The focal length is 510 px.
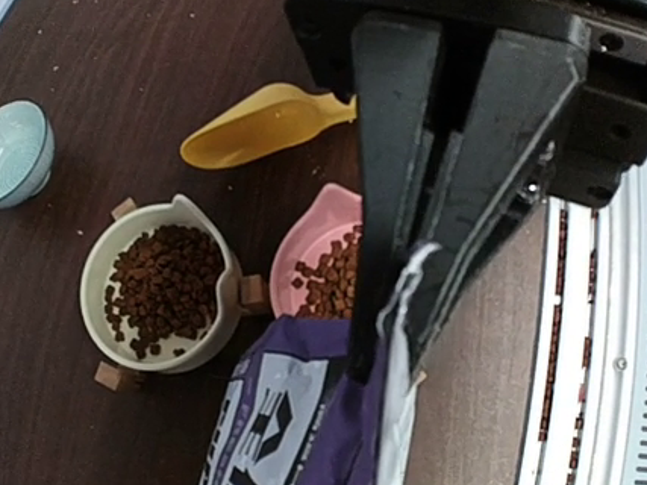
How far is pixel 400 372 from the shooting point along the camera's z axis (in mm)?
88

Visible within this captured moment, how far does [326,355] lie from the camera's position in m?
0.14

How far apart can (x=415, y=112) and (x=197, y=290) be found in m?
0.30

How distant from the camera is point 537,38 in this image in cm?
9.2

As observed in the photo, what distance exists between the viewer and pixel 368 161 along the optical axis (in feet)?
0.34

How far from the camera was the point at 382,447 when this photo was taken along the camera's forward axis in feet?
0.27

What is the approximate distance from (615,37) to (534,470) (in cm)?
34.1

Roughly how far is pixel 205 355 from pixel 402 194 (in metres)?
0.30

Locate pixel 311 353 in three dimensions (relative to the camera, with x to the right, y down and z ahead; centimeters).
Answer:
(-0.4, 3.4, 15.2)

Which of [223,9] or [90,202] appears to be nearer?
[90,202]

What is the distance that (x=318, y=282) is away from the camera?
0.38 m

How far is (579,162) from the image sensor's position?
5.19 inches

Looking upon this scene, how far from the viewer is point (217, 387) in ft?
1.26

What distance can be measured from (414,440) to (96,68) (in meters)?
0.50

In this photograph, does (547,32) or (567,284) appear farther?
(567,284)

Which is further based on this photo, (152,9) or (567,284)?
(152,9)

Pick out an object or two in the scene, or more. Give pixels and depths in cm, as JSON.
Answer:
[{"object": "cream bowl", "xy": [111, 331], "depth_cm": 38.2}]

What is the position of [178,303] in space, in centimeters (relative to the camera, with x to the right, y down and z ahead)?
(-11.0, 4.5, 37.1)
